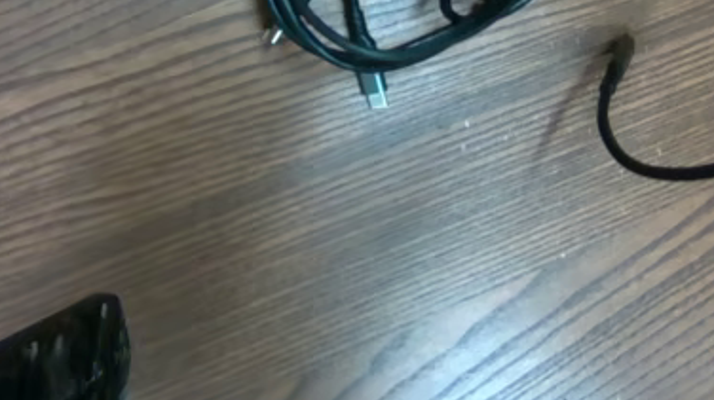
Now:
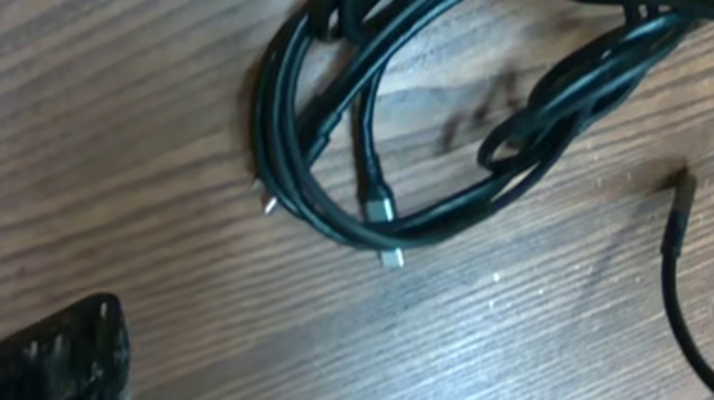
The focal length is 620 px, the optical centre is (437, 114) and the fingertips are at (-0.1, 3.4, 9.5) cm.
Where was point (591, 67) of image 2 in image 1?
out of view
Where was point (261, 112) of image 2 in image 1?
out of view
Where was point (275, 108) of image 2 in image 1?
out of view
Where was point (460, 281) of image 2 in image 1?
[436, 125]
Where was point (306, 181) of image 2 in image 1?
[303, 9]
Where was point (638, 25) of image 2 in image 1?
out of view
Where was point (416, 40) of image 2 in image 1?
out of view
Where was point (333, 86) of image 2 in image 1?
out of view
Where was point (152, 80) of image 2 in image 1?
out of view
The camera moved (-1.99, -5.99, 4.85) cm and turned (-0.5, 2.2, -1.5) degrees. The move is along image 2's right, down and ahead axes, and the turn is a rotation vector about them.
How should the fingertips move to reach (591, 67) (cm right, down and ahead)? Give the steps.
Match in image 1: out of view, so can't triangulate
Depth ~ 17.0 cm
Right of the camera = (x - centre x) * depth / focal length = (591 - 437) * 17.0 / 620 = 4.2 cm
Down from the camera = (y - centre y) * depth / focal length = (67 - 114) * 17.0 / 620 = -1.3 cm
From the fingertips = (right, down, depth) - fingertips = (4.2, -1.3, 17.0) - (-0.1, 3.4, 9.5) = (4.3, -4.7, 7.5) cm
Is that point where the fingertips would close? no
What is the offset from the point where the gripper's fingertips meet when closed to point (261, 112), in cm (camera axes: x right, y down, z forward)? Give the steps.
Match in image 1: out of view, so can't triangulate
Depth ~ 17.0 cm
Right of the camera = (x - centre x) * depth / focal length = (261 - 437) * 17.0 / 620 = -4.8 cm
Down from the camera = (y - centre y) * depth / focal length = (112 - 114) * 17.0 / 620 = -0.1 cm
From the fingertips = (right, down, depth) - fingertips = (-4.8, -0.1, 17.0) - (-0.1, 3.4, 9.5) = (-4.7, -3.5, 7.5) cm
Is that point where the fingertips would close? no
